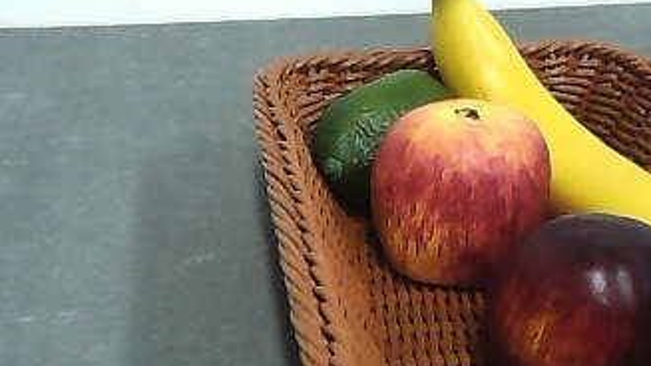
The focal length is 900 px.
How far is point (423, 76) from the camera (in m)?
0.419
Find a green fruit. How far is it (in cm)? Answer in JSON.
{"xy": [349, 134], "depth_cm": 39.2}
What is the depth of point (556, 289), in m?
0.277
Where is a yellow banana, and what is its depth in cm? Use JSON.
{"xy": [480, 64], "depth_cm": 40.9}
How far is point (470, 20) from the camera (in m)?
0.412
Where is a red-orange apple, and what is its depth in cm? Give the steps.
Position in the image: (458, 164)
Edges: (459, 98), (459, 285)
Span in the image = 285 - 98 = 187 px
Physical span ≈ 7.2 cm
Depth = focal length × physical span / span in the image = 900 × 7.2 / 187 = 34.7 cm
